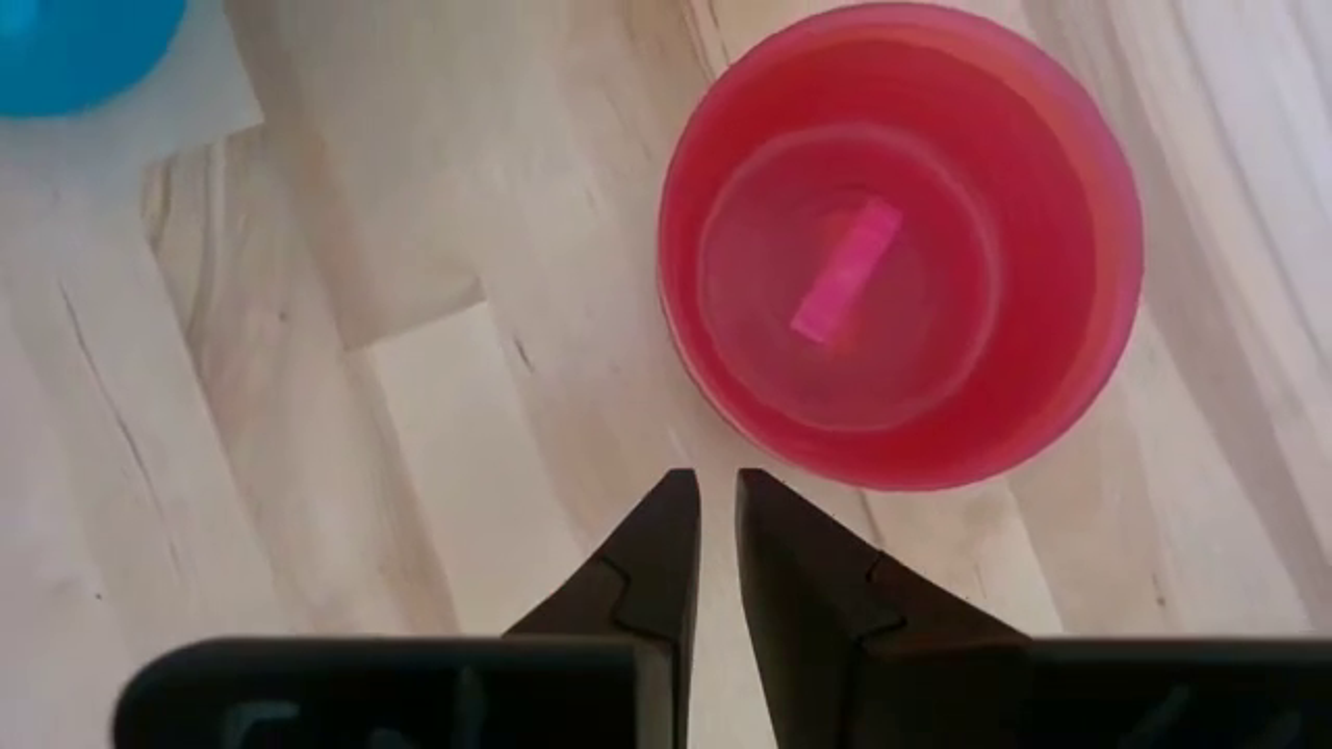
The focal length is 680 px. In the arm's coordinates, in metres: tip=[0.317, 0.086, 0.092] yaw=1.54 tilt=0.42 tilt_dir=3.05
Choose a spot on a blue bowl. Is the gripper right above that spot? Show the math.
Blue bowl: pixel (80, 44)
Spot straight below the gripper: (686, 457)
Error right in the image ≈ -0.191 m
Error up in the image ≈ 0.129 m
Image right, in the arm's axes = (cos(yaw), sin(yaw)) = (cos(1.54), sin(1.54)) = (0.031, 1.000)
Image up, in the arm's axes = (-sin(yaw), cos(yaw)) = (-1.000, 0.031)
Move = error right × image right + error up × image up = -0.191 × (0.031, 1.000) + 0.129 × (-1.000, 0.031) = (-0.135, -0.187) m
New position = tip + move = (0.317, 0.086) + (-0.135, -0.187) = (0.182, -0.101) m
Distance to move = √((-0.135)² + (-0.187)²) = 0.231 m
Lined up (within 0.02 m)? 0.231 ≥ 0.02, so no
